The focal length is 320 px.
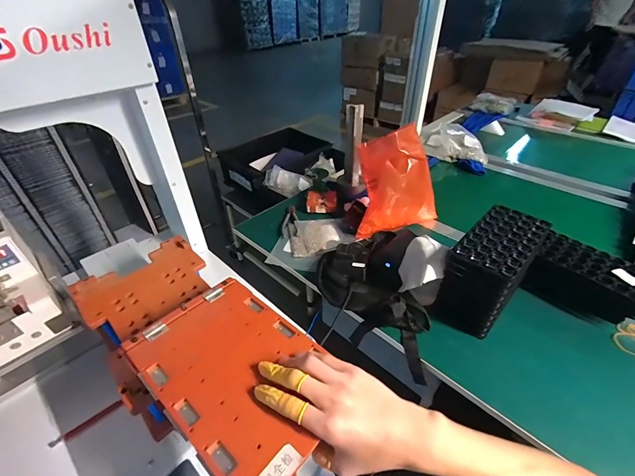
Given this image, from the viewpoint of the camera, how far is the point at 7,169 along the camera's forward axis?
1.010 meters

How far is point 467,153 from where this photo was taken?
3.478 ft

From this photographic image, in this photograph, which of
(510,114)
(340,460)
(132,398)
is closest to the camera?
(340,460)

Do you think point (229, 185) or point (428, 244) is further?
point (229, 185)

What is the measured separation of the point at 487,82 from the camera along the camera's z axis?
236.1 cm

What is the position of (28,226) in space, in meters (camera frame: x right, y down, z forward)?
(-1.017, -0.041, 1.115)

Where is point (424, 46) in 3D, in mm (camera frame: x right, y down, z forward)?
(348, -622, 1025)

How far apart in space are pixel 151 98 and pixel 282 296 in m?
1.224

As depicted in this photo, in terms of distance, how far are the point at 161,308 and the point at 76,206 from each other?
98.0 cm

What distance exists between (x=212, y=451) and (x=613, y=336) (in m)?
0.655

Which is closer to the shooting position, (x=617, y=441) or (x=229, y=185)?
(x=617, y=441)

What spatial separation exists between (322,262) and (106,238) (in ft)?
3.516

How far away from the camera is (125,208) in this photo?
1604 millimetres

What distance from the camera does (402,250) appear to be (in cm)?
67.4

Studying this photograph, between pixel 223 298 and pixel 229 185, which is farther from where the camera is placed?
pixel 229 185

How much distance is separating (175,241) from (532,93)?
2.493 metres

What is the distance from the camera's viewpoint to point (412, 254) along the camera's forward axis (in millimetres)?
606

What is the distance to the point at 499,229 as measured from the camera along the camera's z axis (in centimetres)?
55.1

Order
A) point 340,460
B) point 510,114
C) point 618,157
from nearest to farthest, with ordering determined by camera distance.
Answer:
point 340,460
point 618,157
point 510,114

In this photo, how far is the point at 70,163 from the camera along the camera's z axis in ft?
3.691

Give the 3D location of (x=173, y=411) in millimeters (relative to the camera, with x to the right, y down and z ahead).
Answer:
(-146, 177, 322)

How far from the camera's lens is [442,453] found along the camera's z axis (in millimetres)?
303

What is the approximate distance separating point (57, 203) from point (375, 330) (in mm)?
1229
